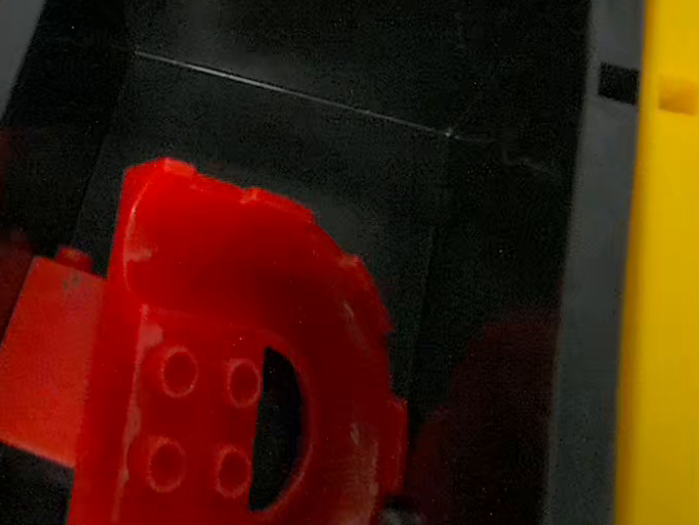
Operator: in the picture how much farther away point (435,214) is than point (534,134)
Robot: The depth of point (435,214) exceeds that of point (534,134) by 2.2 in.
Operator: Point (83,293) vs point (308,47): is the first one farther from the camera? Write 1 for yes and 0 for no.
Robot: 0
Operator: What distance is point (288,193) from the camera at?
Robot: Point (288,193) lies at roughly 8.0 in from the camera.
Operator: How far back from the lens is point (689,473)?
Robot: Relative to the camera, point (689,473) sits at a depth of 4.9 in.
